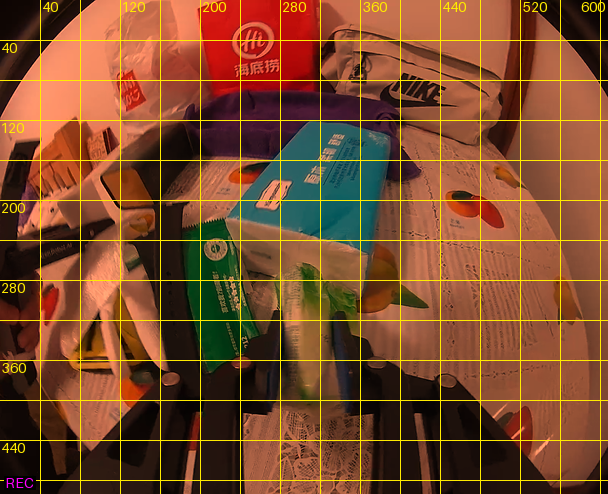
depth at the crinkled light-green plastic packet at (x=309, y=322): 105 mm
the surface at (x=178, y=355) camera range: 113 mm
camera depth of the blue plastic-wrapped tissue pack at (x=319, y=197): 135 mm
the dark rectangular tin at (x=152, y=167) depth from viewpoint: 208 mm
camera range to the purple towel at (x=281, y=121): 339 mm
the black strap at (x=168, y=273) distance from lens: 135 mm
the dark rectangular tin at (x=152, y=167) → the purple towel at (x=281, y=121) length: 223 mm
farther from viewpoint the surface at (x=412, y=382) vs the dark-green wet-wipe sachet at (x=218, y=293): the dark-green wet-wipe sachet at (x=218, y=293)
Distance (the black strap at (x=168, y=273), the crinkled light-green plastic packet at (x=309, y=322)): 100 mm
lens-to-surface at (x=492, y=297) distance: 152 mm
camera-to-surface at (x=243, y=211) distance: 133 mm
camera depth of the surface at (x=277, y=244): 132 mm
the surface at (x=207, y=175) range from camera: 259 mm
